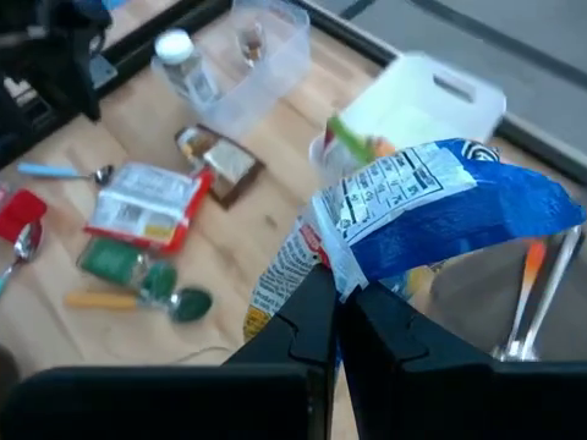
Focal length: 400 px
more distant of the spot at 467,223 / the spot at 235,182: the spot at 235,182
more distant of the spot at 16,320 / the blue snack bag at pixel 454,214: the spot at 16,320
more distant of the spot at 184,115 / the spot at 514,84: the spot at 514,84
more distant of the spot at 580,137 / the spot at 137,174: the spot at 580,137
